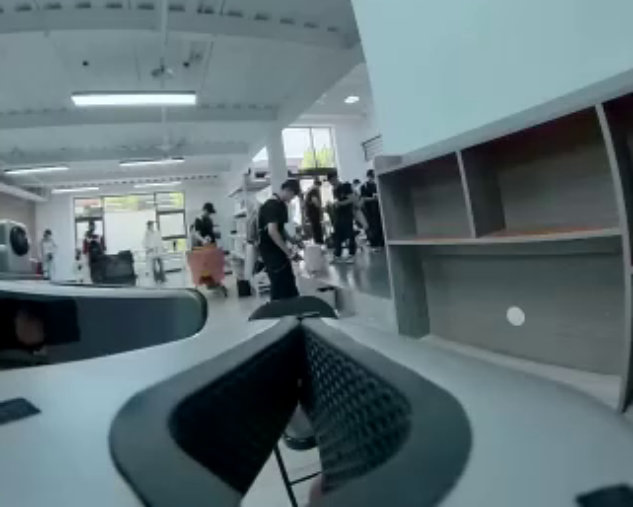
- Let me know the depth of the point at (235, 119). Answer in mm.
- 3693 mm.
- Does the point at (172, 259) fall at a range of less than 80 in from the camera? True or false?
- False.
